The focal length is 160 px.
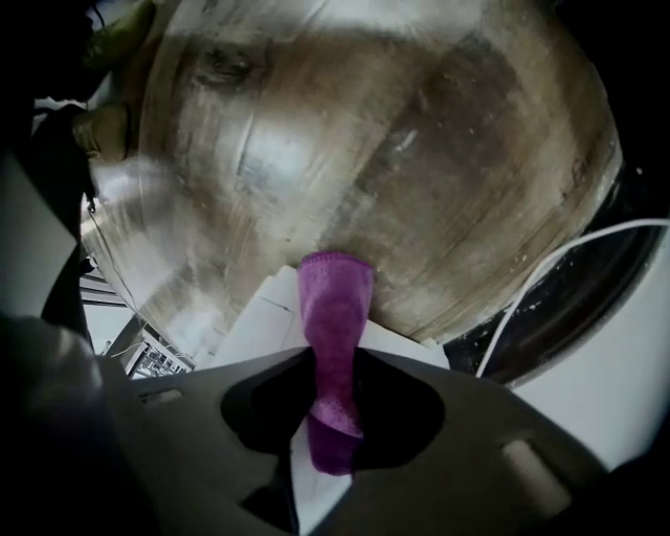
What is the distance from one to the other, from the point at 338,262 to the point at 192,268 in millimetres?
259

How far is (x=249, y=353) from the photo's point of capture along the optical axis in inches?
3.55

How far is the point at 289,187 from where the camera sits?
0.118 m

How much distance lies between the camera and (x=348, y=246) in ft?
0.465

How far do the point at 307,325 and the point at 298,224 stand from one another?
0.085 meters

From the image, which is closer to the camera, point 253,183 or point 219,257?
point 253,183

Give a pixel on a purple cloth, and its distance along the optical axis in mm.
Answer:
(335,314), 101 mm

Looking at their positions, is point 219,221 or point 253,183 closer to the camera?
point 253,183

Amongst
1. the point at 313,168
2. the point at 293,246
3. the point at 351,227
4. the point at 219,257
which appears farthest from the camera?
the point at 219,257

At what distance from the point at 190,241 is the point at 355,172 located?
0.230 meters

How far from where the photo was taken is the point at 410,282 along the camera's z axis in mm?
153

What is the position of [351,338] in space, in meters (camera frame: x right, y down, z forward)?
(0.010, 0.049, 0.100)

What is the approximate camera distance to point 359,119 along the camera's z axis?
0.082m

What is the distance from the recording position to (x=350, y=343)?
0.099 metres

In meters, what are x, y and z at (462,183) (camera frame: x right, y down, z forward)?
(0.094, -0.061, 0.091)

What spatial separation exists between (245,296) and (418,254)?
23.6cm

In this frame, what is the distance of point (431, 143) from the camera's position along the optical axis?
8.2cm

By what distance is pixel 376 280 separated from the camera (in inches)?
6.24
